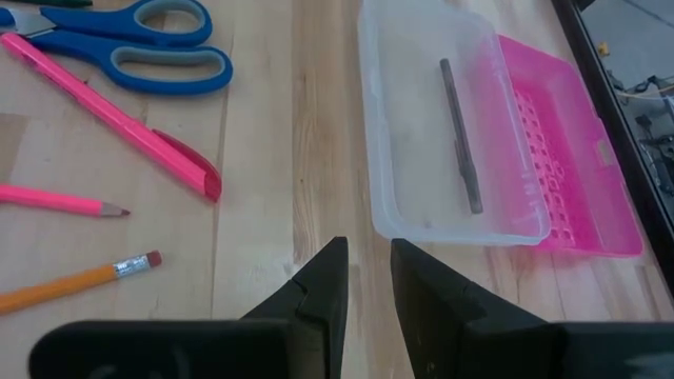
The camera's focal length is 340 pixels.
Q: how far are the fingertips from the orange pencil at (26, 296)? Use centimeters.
about 14.9 centimeters
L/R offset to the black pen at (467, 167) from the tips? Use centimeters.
right: 9.5 centimeters
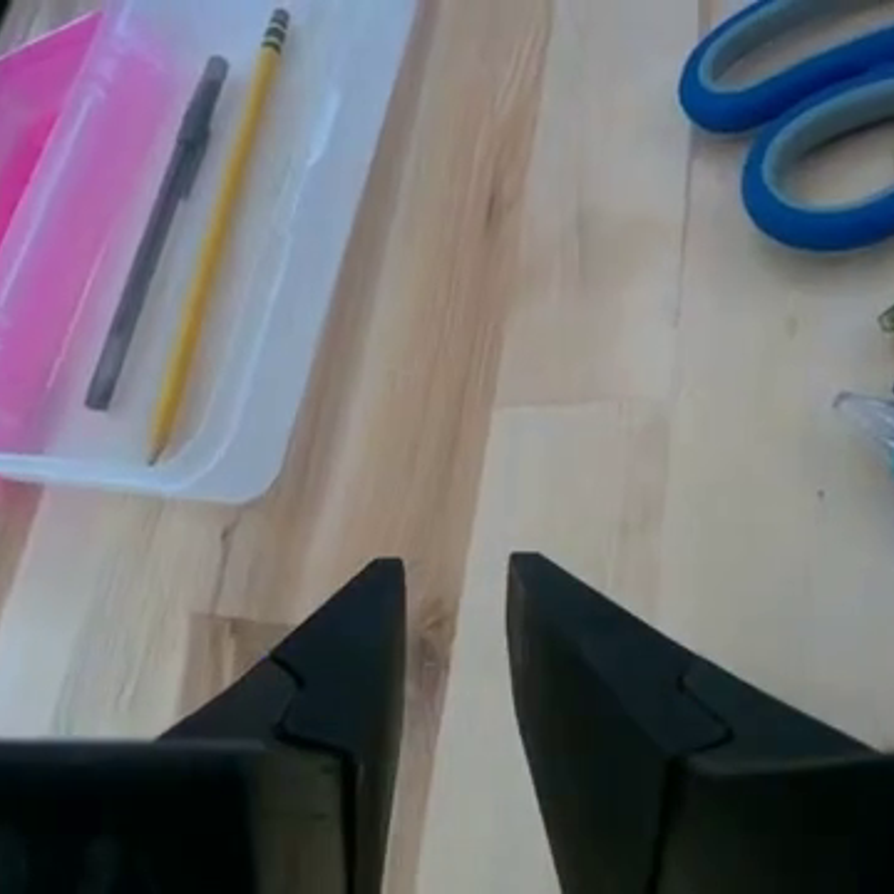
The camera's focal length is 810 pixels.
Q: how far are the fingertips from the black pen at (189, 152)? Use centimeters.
about 25.8 centimeters
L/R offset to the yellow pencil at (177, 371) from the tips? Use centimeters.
left: 7.8 centimeters
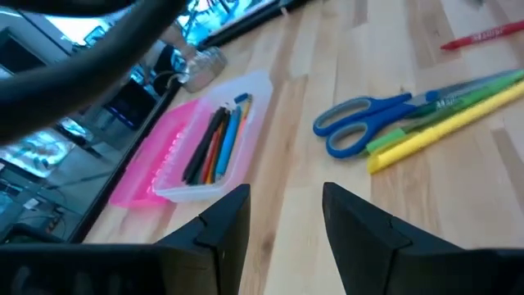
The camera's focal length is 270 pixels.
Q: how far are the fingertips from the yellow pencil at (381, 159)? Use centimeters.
about 15.0 centimeters
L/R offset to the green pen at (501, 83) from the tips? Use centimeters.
right: 18.4 centimeters
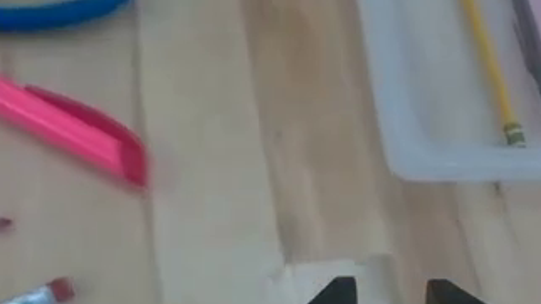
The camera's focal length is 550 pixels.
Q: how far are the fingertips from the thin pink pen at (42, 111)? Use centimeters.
about 14.3 centimeters
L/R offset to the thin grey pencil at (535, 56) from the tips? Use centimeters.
right: 8.6 centimeters
